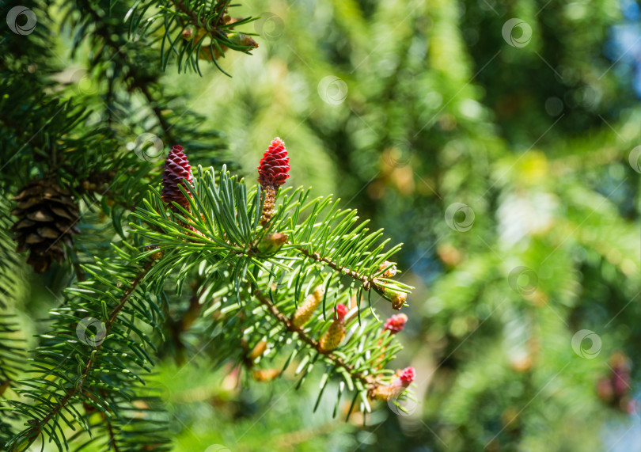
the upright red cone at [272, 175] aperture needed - 1.0 cm
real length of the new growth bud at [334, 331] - 2.0 cm
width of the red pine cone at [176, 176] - 1.0 cm
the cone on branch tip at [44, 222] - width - 2.5 cm
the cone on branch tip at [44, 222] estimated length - 3.8 cm
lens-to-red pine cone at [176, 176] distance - 27.9 cm
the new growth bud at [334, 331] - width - 0.6 cm
